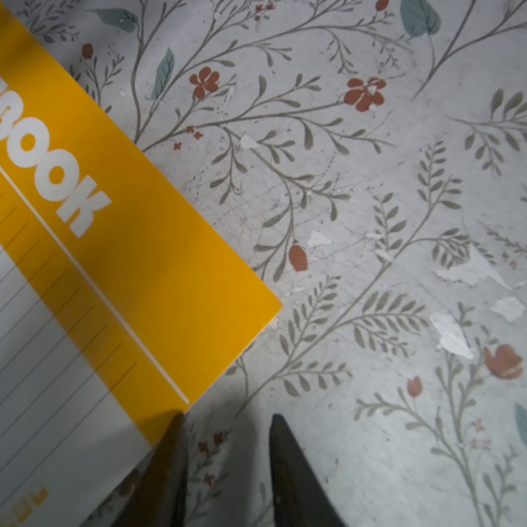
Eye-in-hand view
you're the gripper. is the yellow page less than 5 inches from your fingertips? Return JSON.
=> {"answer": true}
